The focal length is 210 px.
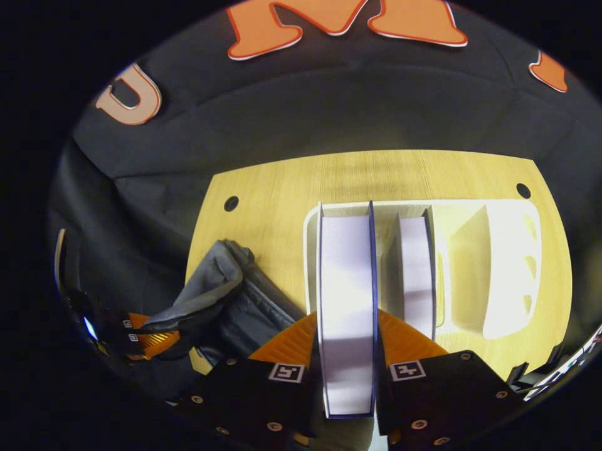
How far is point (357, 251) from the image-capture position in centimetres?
12.5

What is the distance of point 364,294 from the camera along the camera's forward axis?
0.367 feet

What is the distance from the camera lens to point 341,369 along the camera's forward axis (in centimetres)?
9.2

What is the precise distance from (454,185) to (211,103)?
636 millimetres

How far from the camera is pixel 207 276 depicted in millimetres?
442

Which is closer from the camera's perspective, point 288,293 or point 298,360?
point 298,360

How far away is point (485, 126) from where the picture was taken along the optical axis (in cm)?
27.2

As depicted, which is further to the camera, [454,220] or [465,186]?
[465,186]

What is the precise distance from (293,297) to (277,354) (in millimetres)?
339

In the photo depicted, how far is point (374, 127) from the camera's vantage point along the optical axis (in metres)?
0.414

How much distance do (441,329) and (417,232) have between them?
0.960 ft

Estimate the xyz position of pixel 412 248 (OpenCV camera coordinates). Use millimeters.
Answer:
(101, 25, 162)

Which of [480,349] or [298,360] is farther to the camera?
[480,349]

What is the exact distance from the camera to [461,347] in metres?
0.235

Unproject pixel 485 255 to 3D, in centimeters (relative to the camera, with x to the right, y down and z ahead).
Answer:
(24.1, 4.5, 18.0)

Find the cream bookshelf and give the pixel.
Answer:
[503,263]

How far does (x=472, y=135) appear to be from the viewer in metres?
0.327

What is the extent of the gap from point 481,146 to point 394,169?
299mm
